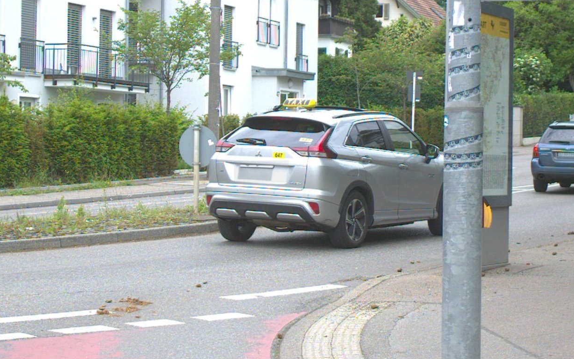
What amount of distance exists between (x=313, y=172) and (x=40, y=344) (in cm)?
743

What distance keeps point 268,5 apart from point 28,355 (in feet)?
174

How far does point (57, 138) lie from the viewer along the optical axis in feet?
117

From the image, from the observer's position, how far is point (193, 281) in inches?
597

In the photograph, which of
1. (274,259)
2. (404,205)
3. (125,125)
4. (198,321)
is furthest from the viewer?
(125,125)

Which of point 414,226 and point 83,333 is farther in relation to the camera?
point 414,226

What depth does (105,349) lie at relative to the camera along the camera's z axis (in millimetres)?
10884

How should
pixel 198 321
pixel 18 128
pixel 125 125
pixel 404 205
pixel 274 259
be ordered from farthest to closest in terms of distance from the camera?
pixel 125 125, pixel 18 128, pixel 404 205, pixel 274 259, pixel 198 321

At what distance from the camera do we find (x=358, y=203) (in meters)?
18.6

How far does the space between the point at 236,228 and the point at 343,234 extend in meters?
1.53

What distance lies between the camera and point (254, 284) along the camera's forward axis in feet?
49.4

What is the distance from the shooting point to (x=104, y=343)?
11.1 m

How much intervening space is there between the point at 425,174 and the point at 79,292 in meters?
7.22

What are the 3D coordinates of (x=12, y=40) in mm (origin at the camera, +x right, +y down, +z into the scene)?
(-8048, -4033, 46367)

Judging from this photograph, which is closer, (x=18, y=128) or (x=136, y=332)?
(x=136, y=332)

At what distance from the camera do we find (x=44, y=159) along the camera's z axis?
35.2m

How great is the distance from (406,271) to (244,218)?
2.62 metres

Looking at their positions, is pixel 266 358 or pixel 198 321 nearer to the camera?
pixel 266 358

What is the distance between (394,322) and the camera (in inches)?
484

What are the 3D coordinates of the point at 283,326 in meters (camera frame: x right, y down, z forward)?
(-0.02, 1.12, 12.27)

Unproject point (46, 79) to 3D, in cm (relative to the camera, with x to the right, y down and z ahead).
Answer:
(-728, -298, 4794)

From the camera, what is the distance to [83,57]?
50.5 metres

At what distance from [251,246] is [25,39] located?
29.0 meters
